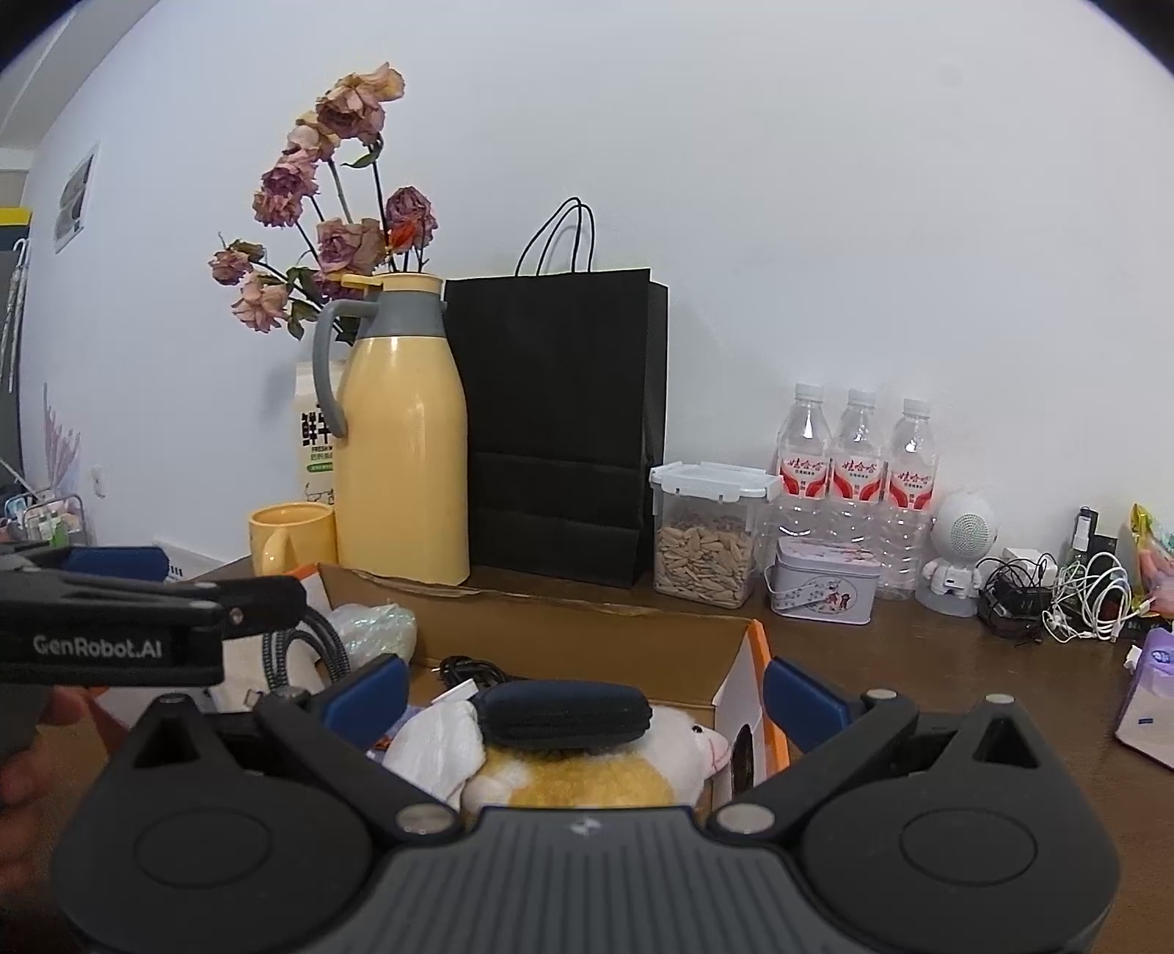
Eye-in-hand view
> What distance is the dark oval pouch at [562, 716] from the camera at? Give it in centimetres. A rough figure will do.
21cm from the camera.
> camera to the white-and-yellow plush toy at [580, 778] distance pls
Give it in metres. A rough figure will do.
Close to 0.21m.
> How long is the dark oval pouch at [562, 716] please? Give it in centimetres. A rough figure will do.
Somewhere around 7cm.
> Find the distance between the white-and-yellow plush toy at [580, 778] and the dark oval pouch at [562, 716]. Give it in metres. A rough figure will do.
Around 0.03m, point to point.
